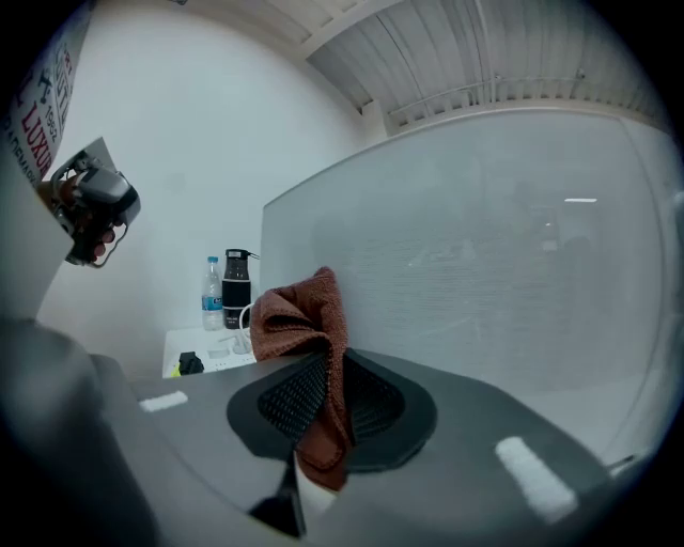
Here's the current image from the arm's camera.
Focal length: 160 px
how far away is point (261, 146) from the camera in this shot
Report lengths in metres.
0.583
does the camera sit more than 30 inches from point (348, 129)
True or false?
True
